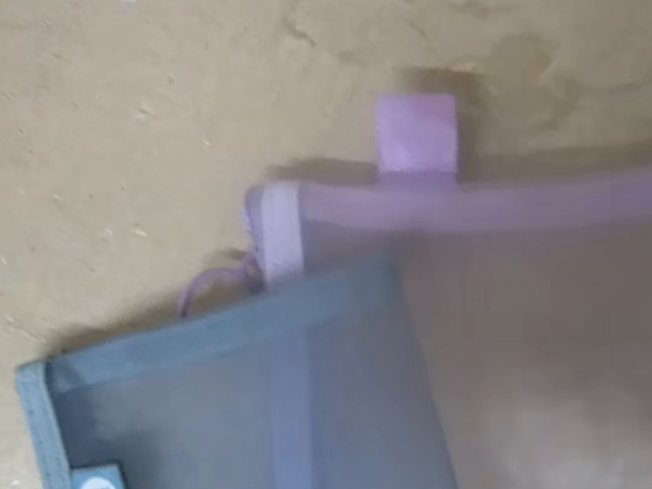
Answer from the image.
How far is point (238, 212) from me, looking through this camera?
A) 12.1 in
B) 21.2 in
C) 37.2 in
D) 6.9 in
D

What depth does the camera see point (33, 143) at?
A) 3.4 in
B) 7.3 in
B

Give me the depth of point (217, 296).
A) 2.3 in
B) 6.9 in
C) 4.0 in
B

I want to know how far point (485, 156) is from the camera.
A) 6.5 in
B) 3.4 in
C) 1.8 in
A

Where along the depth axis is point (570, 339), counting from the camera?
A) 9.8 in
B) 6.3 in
B

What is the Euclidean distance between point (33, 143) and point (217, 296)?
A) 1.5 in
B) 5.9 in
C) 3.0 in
C

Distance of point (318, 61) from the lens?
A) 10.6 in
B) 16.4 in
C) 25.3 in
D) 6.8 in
D

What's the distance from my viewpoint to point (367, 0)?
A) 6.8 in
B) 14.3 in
A

